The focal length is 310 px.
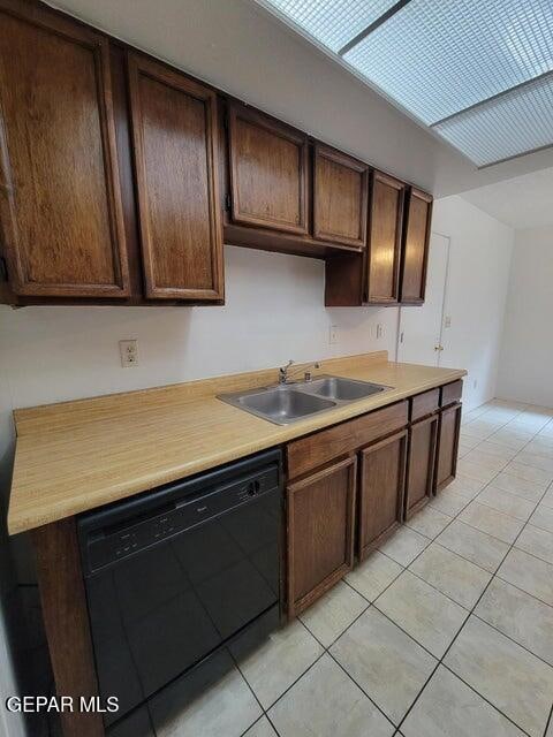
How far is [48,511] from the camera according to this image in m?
0.69

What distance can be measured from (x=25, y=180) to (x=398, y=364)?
2363 mm

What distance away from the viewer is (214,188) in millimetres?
1186

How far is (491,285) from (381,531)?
3.78 meters

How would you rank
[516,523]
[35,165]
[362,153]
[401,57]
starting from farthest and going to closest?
[516,523]
[362,153]
[401,57]
[35,165]

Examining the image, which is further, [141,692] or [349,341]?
[349,341]

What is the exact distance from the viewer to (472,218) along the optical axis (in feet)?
11.2

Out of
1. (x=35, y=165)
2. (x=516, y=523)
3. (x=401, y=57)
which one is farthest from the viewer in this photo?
(x=516, y=523)

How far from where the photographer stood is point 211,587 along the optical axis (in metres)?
1.02

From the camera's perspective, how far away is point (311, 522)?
51.7 inches

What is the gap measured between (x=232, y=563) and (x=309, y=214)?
5.03ft

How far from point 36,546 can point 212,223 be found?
1.14m

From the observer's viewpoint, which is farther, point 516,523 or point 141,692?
point 516,523

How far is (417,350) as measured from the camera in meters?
3.02

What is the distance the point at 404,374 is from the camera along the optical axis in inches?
81.4

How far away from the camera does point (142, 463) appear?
898 mm

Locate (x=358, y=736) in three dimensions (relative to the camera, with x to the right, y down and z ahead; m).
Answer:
(0.27, 1.20, 1.00)

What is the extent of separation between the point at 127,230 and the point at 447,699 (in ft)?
6.50

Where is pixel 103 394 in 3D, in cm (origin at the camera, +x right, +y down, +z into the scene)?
(-74, 11, 132)

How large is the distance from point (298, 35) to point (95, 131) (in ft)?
2.26

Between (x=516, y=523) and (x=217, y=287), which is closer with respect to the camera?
(x=217, y=287)

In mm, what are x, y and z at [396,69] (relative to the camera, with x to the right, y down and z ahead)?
(431, -1070, 1105)

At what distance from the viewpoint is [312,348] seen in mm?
2109
